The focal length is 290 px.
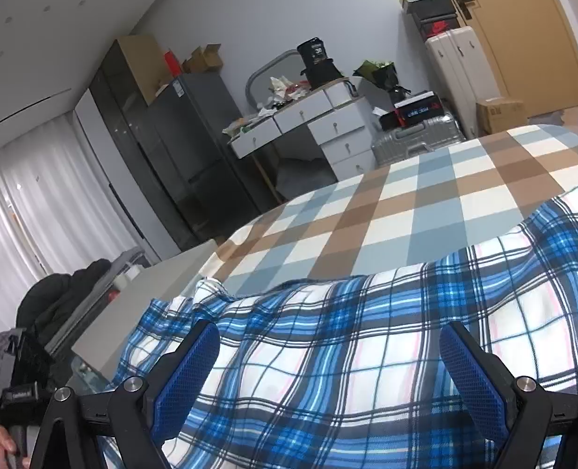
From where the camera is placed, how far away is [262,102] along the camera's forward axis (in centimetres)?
205.3

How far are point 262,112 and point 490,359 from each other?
1985 mm

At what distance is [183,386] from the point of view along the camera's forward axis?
8.6 cm

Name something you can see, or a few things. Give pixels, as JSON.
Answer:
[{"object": "wooden door", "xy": [523, 10]}, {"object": "grey bench", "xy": [158, 290]}]

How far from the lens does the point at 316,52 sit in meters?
1.500

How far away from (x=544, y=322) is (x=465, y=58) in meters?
1.629

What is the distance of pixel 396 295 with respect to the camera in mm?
200

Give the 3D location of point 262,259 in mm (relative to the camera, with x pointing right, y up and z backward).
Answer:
(-46, -44, -498)

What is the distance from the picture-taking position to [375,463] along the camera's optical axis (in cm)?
10.8

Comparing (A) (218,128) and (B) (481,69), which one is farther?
(A) (218,128)

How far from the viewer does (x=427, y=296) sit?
18.4 cm

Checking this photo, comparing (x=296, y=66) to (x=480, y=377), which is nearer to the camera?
(x=480, y=377)

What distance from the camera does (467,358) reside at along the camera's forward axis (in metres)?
0.082

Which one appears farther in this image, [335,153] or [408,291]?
[335,153]

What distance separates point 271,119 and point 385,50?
0.924m

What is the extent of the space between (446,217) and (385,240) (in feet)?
0.275

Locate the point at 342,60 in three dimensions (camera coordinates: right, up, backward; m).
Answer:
(0.339, 1.231, -1.741)

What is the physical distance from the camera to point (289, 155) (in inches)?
82.41
